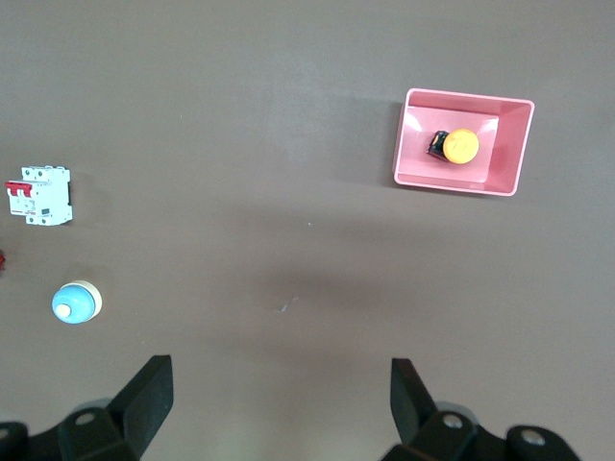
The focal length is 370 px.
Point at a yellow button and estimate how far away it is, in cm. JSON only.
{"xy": [459, 148], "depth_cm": 41.6}
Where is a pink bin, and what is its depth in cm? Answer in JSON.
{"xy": [501, 120], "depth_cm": 47.7}
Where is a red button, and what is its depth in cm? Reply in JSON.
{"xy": [13, 186], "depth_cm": 47.1}
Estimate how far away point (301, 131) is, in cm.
50.1
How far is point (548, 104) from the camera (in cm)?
47.7
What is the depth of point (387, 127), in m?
0.494
